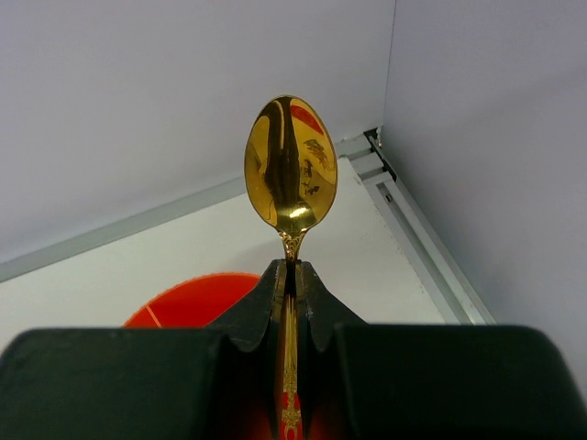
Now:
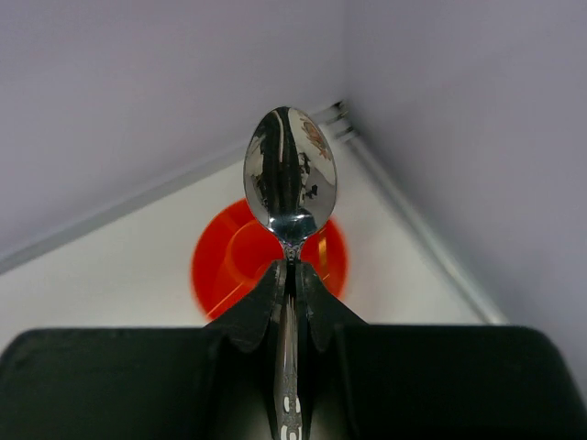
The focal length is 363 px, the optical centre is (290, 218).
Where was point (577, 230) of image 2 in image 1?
out of view
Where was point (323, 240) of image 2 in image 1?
hidden
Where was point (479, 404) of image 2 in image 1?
on the gripper
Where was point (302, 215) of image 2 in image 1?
moved
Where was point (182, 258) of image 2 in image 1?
hidden
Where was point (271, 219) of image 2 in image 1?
moved
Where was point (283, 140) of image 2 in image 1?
moved
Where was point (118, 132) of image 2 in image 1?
[36, 154]
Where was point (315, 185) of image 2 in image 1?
moved
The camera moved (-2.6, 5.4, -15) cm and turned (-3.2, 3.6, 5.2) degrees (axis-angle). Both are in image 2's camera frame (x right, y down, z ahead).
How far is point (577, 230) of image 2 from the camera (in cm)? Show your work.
Same point in image 1: out of view, so can't triangulate
Estimated depth: about 28.2 cm
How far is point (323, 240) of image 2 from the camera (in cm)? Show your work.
Same point in image 1: hidden, so can't triangulate
Estimated depth: about 33.7 cm
